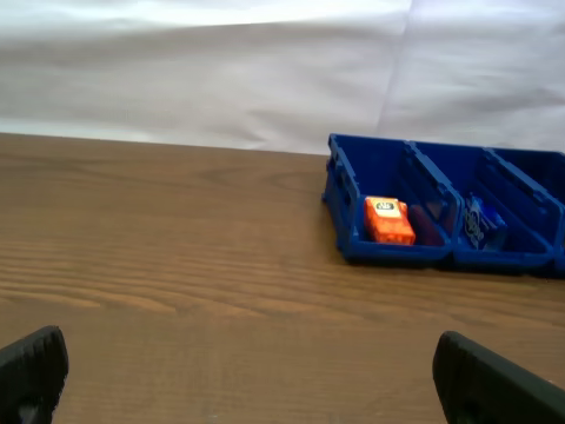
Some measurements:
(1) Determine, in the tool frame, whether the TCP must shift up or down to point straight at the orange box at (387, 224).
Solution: down
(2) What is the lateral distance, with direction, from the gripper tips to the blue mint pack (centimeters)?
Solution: right 23.4cm
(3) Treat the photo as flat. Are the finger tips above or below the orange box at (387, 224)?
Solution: below
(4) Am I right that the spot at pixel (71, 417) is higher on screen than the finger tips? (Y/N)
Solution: N
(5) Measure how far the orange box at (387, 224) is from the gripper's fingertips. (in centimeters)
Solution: 31.4cm
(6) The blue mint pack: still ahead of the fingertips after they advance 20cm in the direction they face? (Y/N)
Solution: Y
